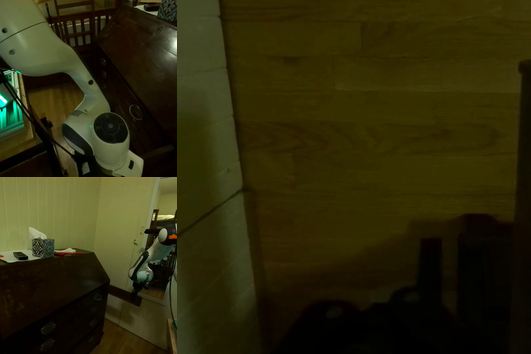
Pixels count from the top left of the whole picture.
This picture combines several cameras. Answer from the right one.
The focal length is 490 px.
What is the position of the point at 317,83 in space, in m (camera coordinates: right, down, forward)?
(-0.060, -0.165, 0.898)

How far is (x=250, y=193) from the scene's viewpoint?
3.265 feet

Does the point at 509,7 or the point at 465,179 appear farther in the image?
the point at 465,179

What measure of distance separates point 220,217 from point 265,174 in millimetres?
121

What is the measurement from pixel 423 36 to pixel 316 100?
0.224 metres

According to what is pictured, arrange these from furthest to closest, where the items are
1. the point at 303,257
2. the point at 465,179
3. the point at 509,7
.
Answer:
1. the point at 303,257
2. the point at 465,179
3. the point at 509,7

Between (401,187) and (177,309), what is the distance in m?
0.418

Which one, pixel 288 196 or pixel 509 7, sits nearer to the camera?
pixel 509 7

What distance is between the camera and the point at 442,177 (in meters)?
0.894

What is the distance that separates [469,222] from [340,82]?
345 mm

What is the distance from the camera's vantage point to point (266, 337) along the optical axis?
3.545 feet

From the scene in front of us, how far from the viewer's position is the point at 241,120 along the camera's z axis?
37.55 inches

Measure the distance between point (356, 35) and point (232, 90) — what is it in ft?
0.819

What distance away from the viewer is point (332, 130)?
0.919 meters

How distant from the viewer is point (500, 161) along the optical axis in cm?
85.9

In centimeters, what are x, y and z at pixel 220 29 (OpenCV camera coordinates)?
(-22.2, -25.1, 90.6)

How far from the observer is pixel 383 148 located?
90.6cm

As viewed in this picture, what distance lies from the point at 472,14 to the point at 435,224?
15.19 inches

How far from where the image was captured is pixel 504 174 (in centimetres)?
86.4

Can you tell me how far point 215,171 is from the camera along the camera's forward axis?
0.890 m

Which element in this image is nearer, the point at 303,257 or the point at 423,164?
the point at 423,164

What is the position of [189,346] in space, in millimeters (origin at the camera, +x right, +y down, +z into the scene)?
(-257, 271, 822)

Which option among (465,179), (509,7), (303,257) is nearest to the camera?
(509,7)
